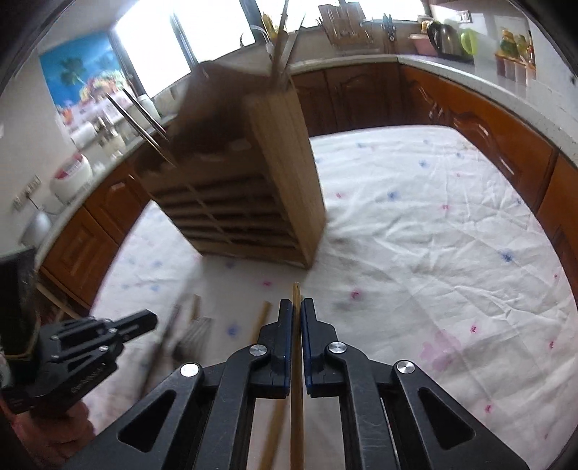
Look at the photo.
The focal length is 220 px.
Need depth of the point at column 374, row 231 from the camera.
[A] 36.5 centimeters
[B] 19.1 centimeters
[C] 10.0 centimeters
[B]

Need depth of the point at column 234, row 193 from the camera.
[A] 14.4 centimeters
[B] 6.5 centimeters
[A]

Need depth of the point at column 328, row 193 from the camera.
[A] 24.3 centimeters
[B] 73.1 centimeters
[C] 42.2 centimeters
[A]

